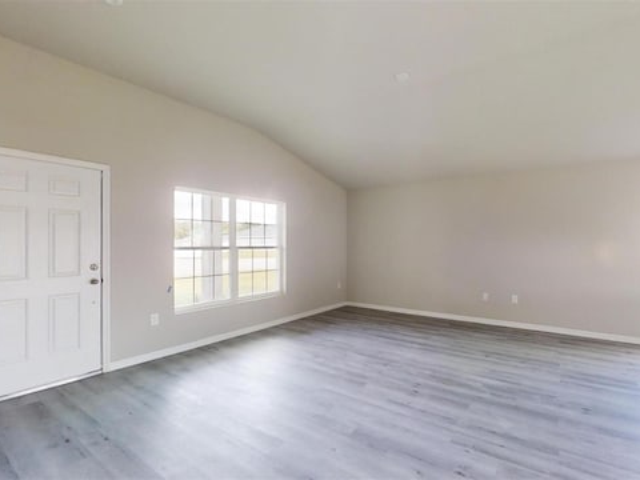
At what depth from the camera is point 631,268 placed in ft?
14.5

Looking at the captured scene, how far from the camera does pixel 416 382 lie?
3481mm

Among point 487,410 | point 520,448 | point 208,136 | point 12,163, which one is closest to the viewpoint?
point 520,448

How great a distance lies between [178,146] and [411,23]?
2781mm

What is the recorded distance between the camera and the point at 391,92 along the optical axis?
4.03 metres

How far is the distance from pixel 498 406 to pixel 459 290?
3036 mm

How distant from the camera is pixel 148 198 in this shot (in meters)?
4.27

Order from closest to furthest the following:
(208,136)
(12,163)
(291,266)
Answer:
(12,163), (208,136), (291,266)

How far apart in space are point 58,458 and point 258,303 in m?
2.99

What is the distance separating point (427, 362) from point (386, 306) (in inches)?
109

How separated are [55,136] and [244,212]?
2.20 m

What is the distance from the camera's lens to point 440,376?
3580mm

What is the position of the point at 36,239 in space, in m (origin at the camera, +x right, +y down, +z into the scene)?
(-2.35, -0.01, 3.58)

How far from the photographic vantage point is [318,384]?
11.5ft

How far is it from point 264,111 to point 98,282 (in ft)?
8.22

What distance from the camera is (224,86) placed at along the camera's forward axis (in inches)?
163

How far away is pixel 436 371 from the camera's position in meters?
3.71

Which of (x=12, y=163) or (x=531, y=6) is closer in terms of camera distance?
(x=531, y=6)

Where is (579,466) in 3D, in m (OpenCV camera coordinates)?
(1.54, 1.34, 2.23)

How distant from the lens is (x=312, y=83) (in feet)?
13.1

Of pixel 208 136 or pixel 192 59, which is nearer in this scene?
pixel 192 59

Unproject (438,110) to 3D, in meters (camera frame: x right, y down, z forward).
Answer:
(1.30, -1.42, 4.26)
